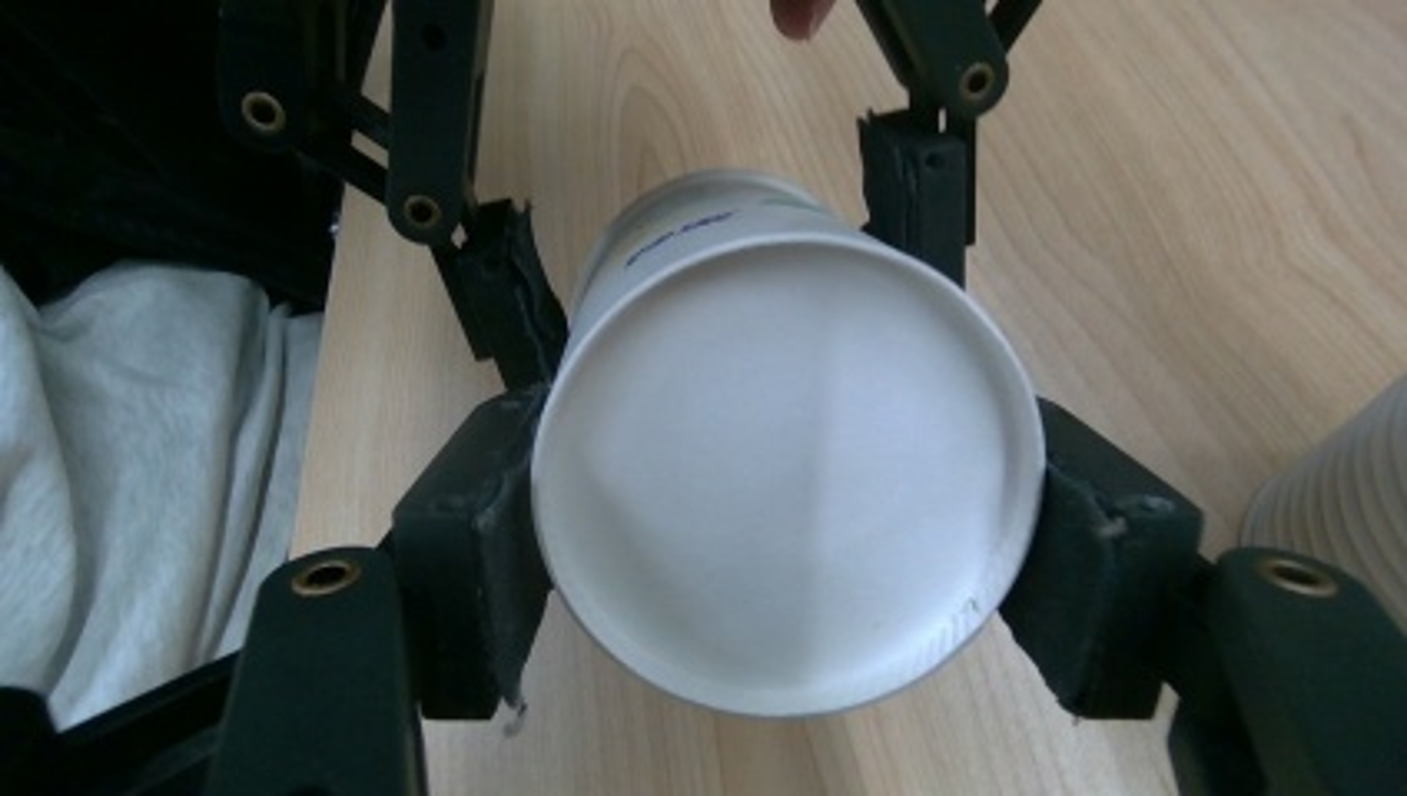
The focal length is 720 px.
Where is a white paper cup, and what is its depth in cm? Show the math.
Pixel: (788, 456)
Edges: (707, 705), (864, 236)
Size in pixels = sqrt((864 - 707)**2 + (705 - 236)**2) = 495 px
Physical size ~ 5.1 cm
Depth = focal length * physical size / size in pixels = 720 * 5.1 / 495 = 7.4 cm
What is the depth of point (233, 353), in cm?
25.0
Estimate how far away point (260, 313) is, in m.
0.289
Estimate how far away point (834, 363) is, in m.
0.070
